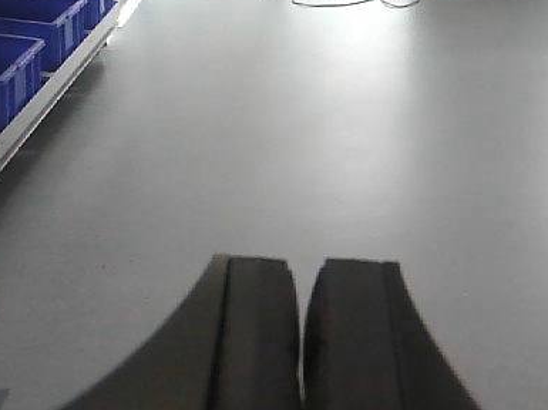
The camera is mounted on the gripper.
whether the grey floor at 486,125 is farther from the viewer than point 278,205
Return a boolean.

true

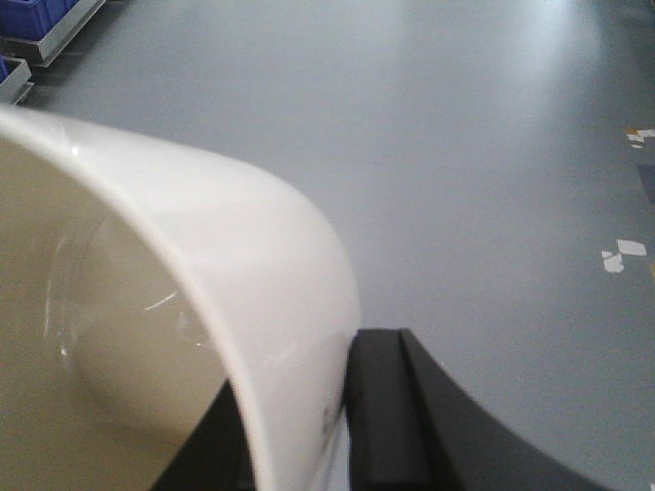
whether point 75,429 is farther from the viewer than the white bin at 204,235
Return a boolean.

true

